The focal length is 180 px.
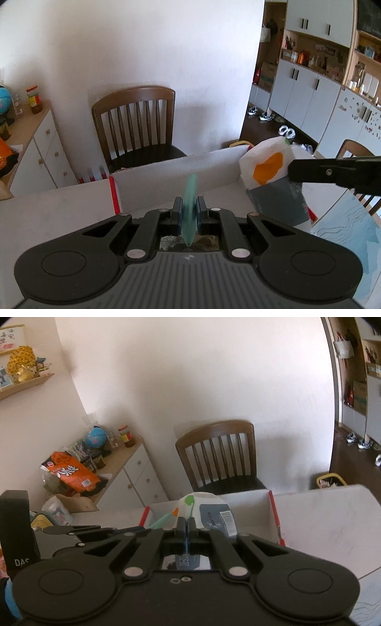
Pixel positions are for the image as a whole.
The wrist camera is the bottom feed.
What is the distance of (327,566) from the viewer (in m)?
0.05

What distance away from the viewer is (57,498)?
2.081ft

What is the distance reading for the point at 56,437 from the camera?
2.587 feet

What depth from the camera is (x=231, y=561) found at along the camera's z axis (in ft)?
0.21

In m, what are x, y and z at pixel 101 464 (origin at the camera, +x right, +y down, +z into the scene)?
(-0.485, -0.090, 0.929)

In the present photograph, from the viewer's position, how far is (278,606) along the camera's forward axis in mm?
37

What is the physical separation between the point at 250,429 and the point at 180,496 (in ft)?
2.40

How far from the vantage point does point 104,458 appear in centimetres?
106.0

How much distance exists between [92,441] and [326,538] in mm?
1207

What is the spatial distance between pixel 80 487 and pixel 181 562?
0.69 meters

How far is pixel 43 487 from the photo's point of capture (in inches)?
26.34

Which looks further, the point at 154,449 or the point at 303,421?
the point at 154,449

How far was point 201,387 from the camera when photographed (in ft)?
2.84

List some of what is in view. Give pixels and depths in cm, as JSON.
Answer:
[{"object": "packet", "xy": [212, 514], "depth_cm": 14.0}]

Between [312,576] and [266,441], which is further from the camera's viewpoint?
[266,441]

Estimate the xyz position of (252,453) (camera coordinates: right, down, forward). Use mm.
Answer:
(385, -156, 981)

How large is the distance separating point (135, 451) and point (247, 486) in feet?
2.25

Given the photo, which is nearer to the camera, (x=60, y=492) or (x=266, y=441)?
(x=60, y=492)
